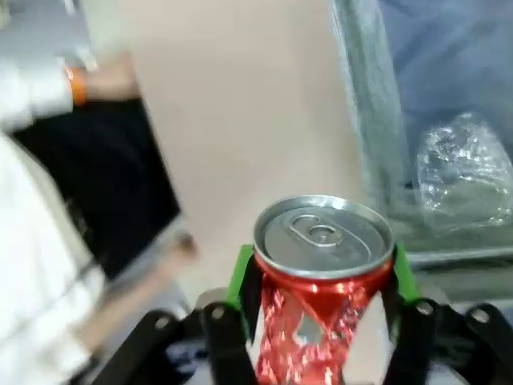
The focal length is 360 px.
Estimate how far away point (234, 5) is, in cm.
36.2
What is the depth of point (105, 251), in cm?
46.8
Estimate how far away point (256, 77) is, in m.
0.389
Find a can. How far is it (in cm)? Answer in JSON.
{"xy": [324, 248], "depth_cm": 12.4}
